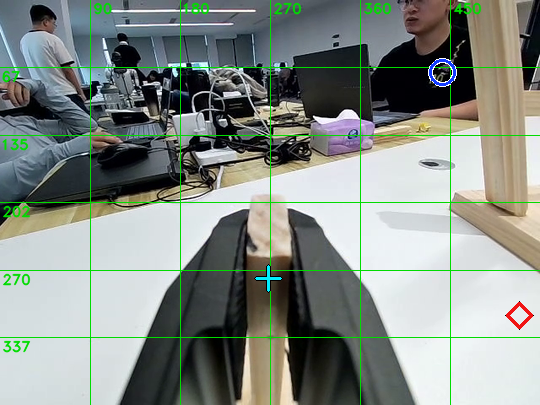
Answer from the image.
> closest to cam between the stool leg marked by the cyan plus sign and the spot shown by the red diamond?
stool leg marked by the cyan plus sign
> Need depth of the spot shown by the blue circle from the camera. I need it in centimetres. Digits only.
100.2
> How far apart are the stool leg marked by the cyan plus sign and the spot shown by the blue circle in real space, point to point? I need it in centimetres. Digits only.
127.9
